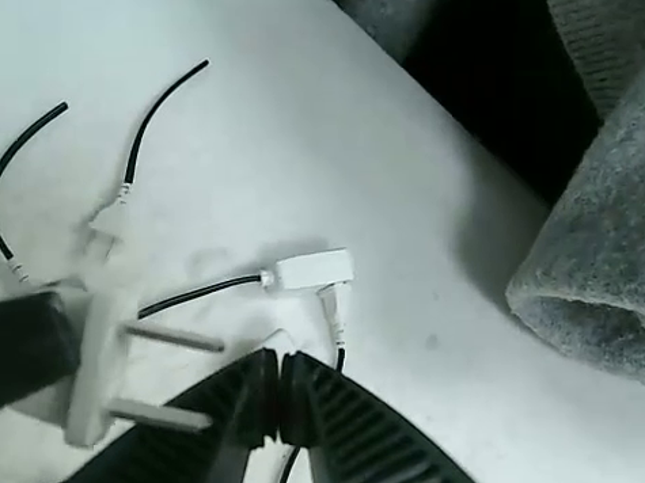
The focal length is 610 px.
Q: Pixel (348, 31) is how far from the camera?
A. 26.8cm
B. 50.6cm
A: B.
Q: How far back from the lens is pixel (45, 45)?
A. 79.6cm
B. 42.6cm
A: B.
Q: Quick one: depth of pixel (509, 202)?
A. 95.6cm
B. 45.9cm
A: B.
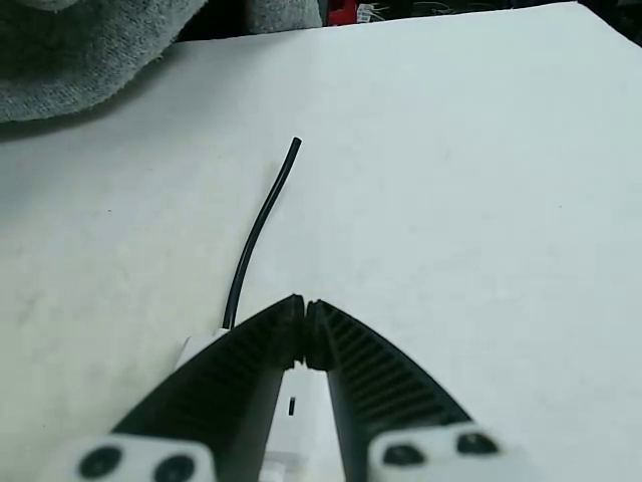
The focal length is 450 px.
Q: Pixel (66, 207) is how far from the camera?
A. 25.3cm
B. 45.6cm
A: A.
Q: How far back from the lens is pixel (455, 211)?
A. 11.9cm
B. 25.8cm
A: B.
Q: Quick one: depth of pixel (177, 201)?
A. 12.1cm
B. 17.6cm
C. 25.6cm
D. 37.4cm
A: C.
